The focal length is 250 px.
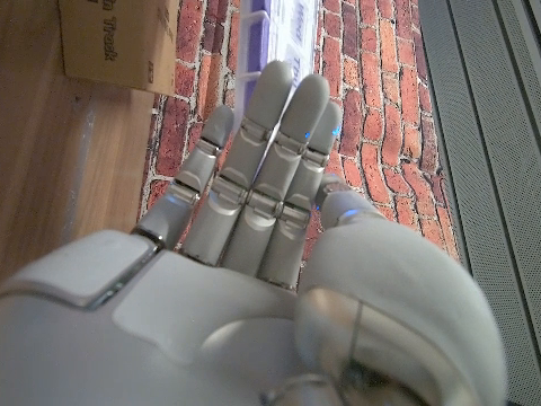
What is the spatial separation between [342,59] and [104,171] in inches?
28.66

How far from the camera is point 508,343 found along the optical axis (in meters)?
1.148

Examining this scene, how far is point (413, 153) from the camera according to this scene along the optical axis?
798mm

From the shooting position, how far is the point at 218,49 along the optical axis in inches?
26.07

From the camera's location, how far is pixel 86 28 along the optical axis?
0.680 ft

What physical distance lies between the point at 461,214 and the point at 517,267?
298mm

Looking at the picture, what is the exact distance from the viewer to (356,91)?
0.767 metres

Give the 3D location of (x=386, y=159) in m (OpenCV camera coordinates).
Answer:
(0.338, -0.117, 0.770)

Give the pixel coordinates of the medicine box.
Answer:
(277, 28)

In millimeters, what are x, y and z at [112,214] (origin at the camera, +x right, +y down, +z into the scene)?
(-233, 16, 352)

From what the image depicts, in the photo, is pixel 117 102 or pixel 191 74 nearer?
pixel 117 102

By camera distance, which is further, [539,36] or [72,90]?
[539,36]

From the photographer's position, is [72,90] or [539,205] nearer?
[72,90]

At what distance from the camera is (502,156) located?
122.6cm

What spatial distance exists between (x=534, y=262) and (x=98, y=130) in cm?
156.1

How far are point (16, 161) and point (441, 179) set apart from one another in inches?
36.85

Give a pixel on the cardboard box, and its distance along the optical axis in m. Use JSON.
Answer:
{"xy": [115, 46], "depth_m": 0.216}

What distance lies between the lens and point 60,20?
0.202 metres

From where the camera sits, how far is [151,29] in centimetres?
23.6
